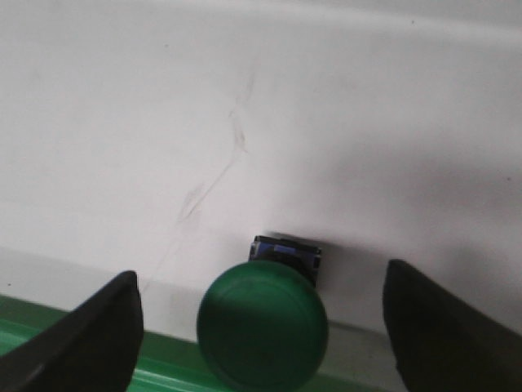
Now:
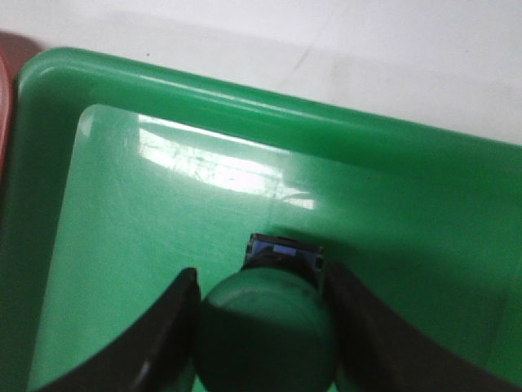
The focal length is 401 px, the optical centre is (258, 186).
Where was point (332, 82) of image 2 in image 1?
[169, 306]
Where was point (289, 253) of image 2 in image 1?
moved
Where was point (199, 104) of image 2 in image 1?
hidden
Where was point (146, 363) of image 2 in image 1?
on the gripper
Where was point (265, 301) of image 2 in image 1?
moved
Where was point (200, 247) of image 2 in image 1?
out of view
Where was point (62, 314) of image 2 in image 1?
out of view
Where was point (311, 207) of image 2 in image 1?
out of view
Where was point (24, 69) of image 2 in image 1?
out of view
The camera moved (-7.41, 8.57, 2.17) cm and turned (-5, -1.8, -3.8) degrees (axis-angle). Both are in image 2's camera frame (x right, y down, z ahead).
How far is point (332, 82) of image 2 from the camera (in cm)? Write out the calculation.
Same point in image 1: (169, 306)
Lens distortion: small
Without the rotation = (169, 306) rotated by (5, 1.8, 3.8) degrees = (177, 263)
Shift in y = 263 - 82 = 181 px
Pixels from centre = 263 - 186 = 77 px
Depth = (focal length · move down - pixels from centre · move ahead) / shift = (401 · 8.57 - 77 · 2.17) / 181 = (3436.57 - 167.09) / 181 = 3269.48 / 181 = 18.1 cm
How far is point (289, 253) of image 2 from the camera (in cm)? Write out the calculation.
Same point in image 1: it moved, so can't triangulate
Depth ≈ 12.9 cm
